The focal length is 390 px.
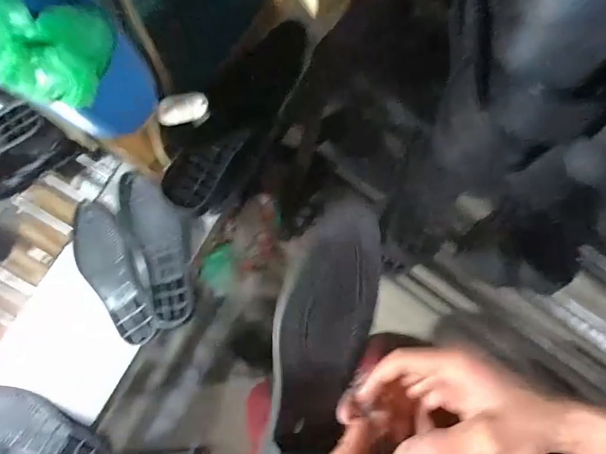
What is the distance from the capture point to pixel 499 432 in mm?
283

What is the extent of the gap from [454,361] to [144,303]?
22.54 inches

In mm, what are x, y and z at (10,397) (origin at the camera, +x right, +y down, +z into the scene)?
(-550, 320, 710)

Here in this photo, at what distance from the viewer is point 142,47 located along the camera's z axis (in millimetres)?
421

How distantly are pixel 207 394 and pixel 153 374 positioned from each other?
9.52 inches

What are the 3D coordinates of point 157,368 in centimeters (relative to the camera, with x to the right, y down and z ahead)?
(-56.6, 54.8, 148.6)

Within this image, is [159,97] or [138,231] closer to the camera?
[159,97]

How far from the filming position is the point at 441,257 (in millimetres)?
635

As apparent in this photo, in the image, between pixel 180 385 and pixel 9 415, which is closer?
pixel 9 415

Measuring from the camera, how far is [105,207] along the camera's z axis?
739mm

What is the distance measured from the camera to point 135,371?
143.5cm

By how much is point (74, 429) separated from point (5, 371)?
7.95 inches

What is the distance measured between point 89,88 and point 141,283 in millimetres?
511

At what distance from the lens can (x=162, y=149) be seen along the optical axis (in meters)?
0.611

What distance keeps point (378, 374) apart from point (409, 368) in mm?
26

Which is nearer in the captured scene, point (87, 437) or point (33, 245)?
point (87, 437)

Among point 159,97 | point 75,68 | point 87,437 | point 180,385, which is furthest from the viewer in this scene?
point 180,385

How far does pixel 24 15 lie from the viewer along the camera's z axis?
0.256 meters

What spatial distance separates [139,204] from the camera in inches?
28.54

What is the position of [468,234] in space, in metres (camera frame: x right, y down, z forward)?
(0.259, 0.013, 0.622)

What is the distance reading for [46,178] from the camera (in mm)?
830

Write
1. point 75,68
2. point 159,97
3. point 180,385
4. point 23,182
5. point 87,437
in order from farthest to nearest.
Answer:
point 180,385 > point 23,182 > point 87,437 > point 159,97 > point 75,68

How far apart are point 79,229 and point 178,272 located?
0.230 m
